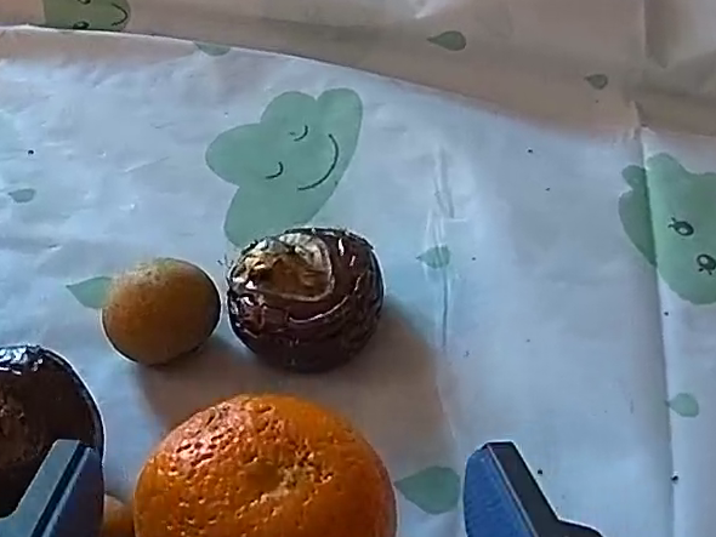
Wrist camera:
Which direction, left or right in the image, do you nudge the large orange located at column 268, row 518 to move it farther from the small brown fruit located at column 159, row 312?
Answer: Right
Seen from the camera, does reaching the large orange located at column 268, row 518 from its left put the hand between the small brown fruit located at column 159, row 312 and the large orange located at column 268, row 518?
Answer: Yes
If they were matching objects, which would take up more pixels in this wrist-camera shot, the small brown fruit located at column 159, row 312 or the large orange located at column 268, row 518?
Answer: The large orange
Which side of the photo, top or bottom, should a crop start from so that the large orange located at column 268, row 518 disappears before the small brown fruit located at column 159, row 312?
Answer: Bottom
Towing the large orange located at column 268, row 518 and the small brown fruit located at column 159, row 312 away from the lens together, is the small brown fruit located at column 159, row 312 the trailing one?
Answer: No
